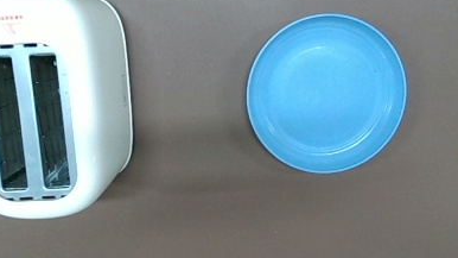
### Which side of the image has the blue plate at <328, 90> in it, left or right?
Right.

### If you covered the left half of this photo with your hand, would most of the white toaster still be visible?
No.

